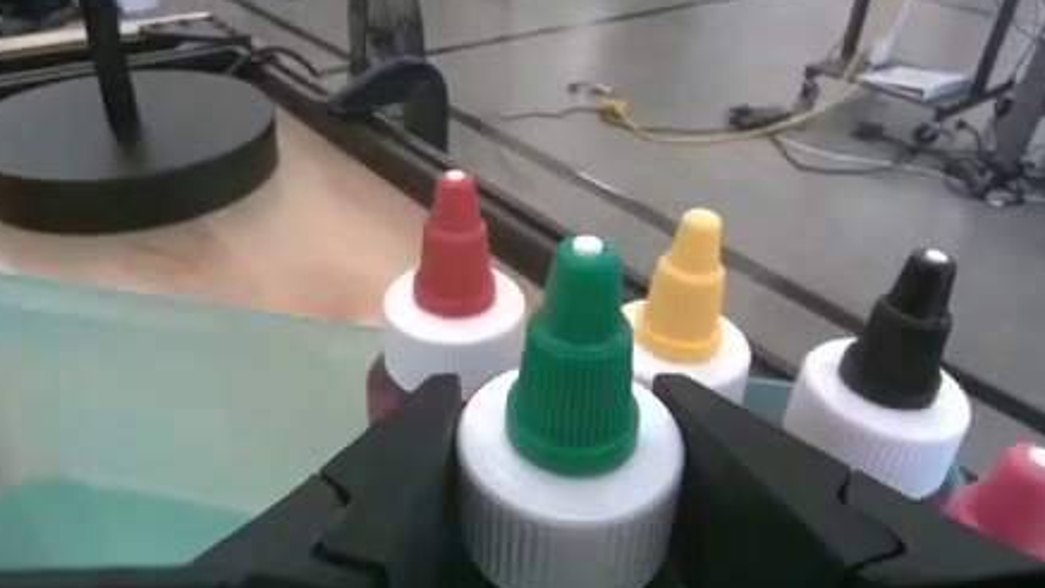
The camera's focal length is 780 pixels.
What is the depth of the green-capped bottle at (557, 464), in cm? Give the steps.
True size ≈ 2.5 cm
Endpoints: (459, 460), (681, 469)
Size in the image = √((681 - 459)² + (469 - 460)²) = 222 px
Distance = focal length · true size / size in the image = 780 · 2.5 / 222 = 8.8 cm
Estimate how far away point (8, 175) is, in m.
0.343
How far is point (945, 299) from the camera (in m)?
0.120
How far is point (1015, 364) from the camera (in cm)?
161.5
